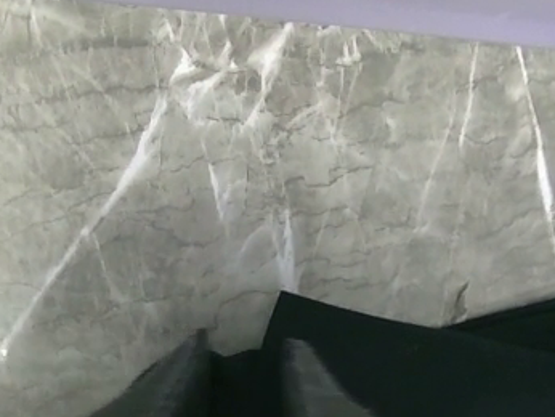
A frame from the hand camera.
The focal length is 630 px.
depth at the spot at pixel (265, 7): 19.4 cm.
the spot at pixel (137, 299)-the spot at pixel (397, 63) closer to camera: The spot at pixel (137, 299).
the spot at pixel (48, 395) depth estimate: 15.5 cm.
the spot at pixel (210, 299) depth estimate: 17.3 cm.
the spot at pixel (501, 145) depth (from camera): 21.6 cm.
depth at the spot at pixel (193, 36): 18.5 cm.
